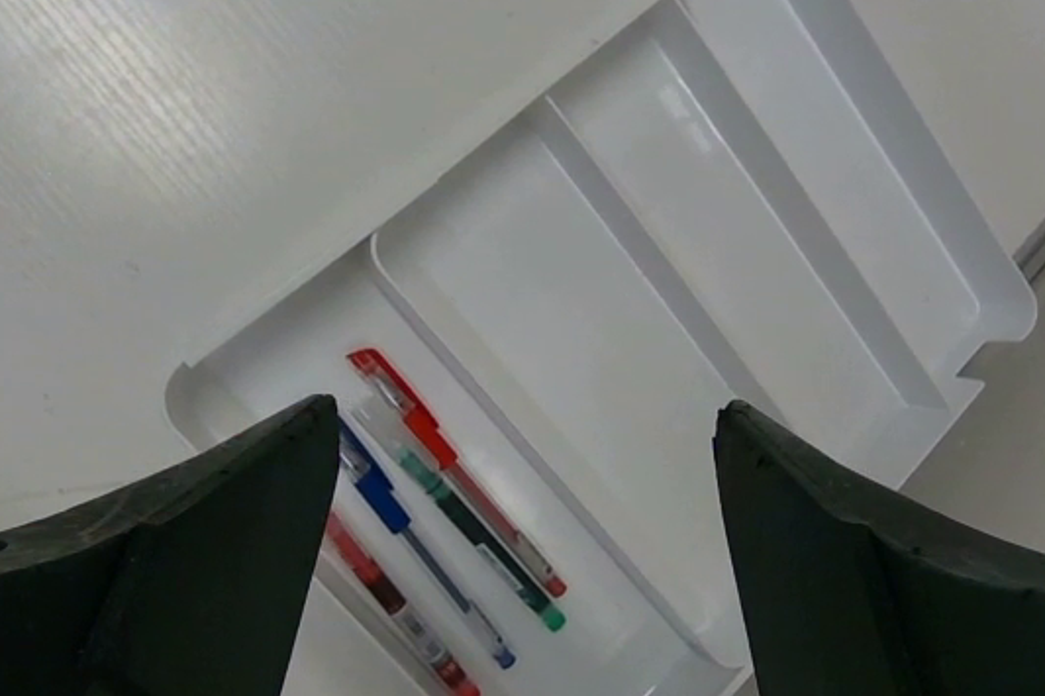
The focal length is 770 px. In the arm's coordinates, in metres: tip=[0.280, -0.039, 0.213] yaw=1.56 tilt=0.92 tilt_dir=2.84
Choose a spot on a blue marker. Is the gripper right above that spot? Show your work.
Blue marker: pixel (361, 465)
Going straight down, the gripper lands at: (384, 359)
Gap right in the picture ≈ -0.010 m
Gap up in the picture ≈ -0.044 m
Picture right, in the arm's axes = (cos(yaw), sin(yaw)) = (cos(1.56), sin(1.56)) = (0.011, 1.000)
Picture up, in the arm's axes = (-sin(yaw), cos(yaw)) = (-1.000, 0.011)
Move = gap right * picture right + gap up * picture up = -0.010 * (0.011, 1.000) + (-0.044) * (-1.000, 0.011) = (0.044, -0.010) m
Goal = tip + move = (0.280, -0.039) + (0.044, -0.010) = (0.324, -0.049) m
Length of the move = sqrt(0.044^2 + (-0.010)^2) = 0.045 m
Lined up (within 0.02 m)? 0.045 >= 0.02, so no
